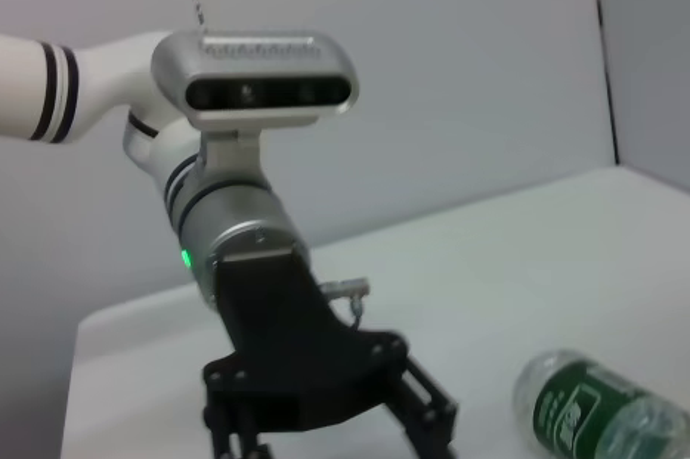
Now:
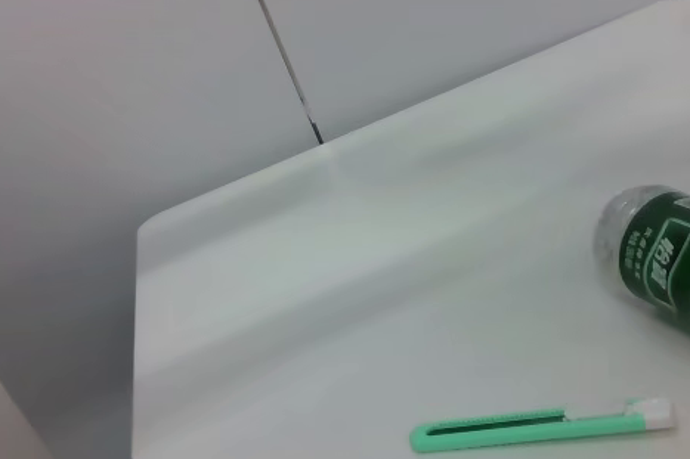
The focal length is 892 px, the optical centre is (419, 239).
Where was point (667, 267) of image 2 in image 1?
[574, 430]
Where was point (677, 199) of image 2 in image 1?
[589, 368]
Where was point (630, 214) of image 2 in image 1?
[547, 375]
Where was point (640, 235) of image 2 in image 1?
[554, 396]
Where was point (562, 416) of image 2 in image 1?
out of view
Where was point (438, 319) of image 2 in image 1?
[363, 450]
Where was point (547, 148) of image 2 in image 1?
[481, 294]
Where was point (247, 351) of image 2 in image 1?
out of view
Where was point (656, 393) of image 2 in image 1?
out of view
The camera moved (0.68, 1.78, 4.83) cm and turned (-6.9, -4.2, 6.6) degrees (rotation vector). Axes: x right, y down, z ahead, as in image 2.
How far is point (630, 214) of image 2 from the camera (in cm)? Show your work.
In image 1: (547, 375)
Lens distortion: small
Without the rotation = (547, 375) rotated by (6.9, 4.2, -6.6) degrees = (622, 248)
Disparity in y = 248 - 214 = 34 px
Pixels from centre = 248 - 239 = 9 px
Depth = (focal length × move down - pixels from centre × move ahead) / disparity = (892 × 1.78 - 9 × 4.83) / 34 = (1587.76 - 43.47) / 34 = 1544.29 / 34 = 45.4 cm
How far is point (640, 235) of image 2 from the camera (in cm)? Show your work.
In image 1: (554, 396)
Lens distortion: small
Without the rotation = (554, 396) rotated by (6.9, 4.2, -6.6) degrees = (631, 268)
Disparity in y = 268 - 235 = 33 px
Pixels from centre = 268 - 239 = 29 px
Depth = (focal length × move down - pixels from centre × move ahead) / disparity = (892 × 1.78 - 29 × 4.83) / 33 = (1587.76 - 140.07) / 33 = 1447.69 / 33 = 43.9 cm
